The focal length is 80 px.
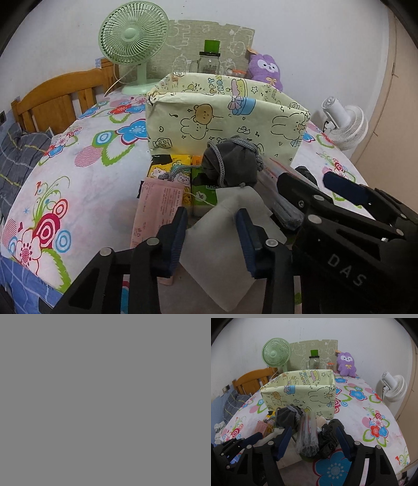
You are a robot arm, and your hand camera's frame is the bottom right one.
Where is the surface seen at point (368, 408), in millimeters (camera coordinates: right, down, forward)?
(189, 6, 229)

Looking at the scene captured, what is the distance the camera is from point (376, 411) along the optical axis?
0.212 m

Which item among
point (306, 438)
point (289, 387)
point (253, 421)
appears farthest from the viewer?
point (253, 421)

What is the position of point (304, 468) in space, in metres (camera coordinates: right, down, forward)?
(-0.018, 0.117, 0.116)

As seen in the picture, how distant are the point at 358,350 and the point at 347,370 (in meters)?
0.261

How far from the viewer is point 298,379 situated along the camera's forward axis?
0.295m

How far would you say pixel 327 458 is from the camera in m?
0.129

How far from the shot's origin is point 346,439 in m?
0.078

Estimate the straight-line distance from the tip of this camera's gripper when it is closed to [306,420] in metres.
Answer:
0.036

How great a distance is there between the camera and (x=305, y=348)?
1.732 ft

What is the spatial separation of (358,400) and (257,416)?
38.5cm

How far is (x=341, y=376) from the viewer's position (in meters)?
0.494

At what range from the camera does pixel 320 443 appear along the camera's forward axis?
127 mm

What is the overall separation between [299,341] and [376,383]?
2.703 feet

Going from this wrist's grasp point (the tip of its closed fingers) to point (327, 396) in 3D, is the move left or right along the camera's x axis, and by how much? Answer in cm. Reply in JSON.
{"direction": "right", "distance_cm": 2.7}

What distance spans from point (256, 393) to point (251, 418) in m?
0.266

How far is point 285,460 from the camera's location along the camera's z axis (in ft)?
0.408

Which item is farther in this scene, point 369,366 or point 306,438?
point 369,366

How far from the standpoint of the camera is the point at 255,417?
234 mm

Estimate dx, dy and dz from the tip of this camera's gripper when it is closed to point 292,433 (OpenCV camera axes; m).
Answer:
(-0.046, 0.022, 0.030)

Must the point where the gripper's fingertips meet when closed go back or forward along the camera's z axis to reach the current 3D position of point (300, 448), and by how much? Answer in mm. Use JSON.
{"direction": "back", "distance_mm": 21}

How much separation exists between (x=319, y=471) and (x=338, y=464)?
37 millimetres

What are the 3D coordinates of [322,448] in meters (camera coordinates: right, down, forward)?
(0.015, 0.071, 0.119)

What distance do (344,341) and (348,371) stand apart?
0.282m

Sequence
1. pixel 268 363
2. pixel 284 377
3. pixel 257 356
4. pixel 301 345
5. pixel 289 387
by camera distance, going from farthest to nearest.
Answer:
pixel 257 356 > pixel 301 345 > pixel 268 363 > pixel 284 377 > pixel 289 387

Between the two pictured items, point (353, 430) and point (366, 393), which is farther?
point (366, 393)
